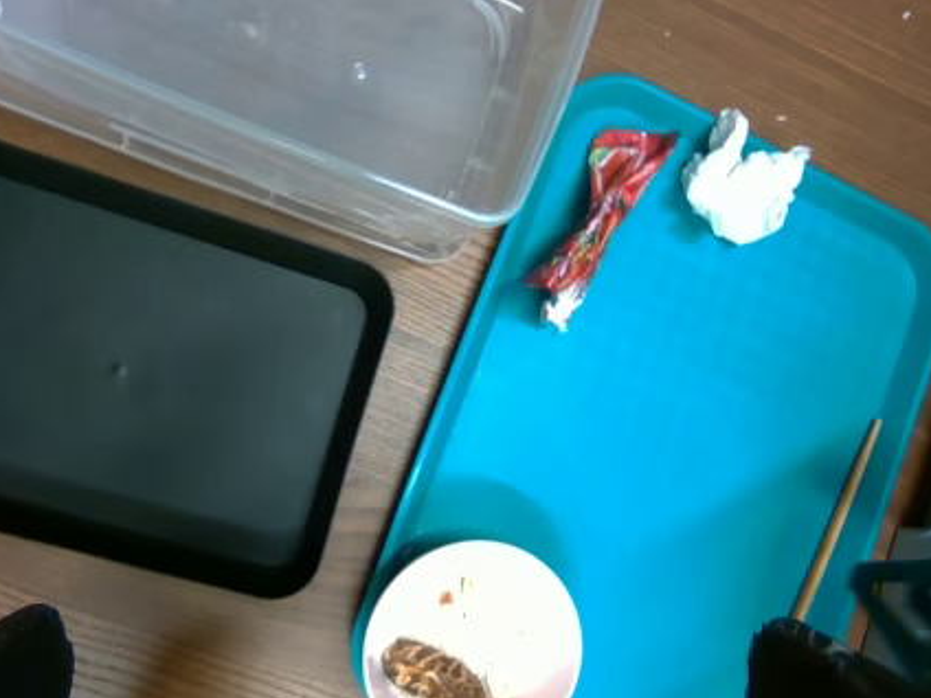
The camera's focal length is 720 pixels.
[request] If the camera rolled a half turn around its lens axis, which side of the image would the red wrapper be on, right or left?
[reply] Left.
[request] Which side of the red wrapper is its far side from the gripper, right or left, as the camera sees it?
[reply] Right.
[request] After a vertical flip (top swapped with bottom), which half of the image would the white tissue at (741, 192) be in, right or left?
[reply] Right.
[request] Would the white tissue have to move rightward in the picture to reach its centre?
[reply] No.
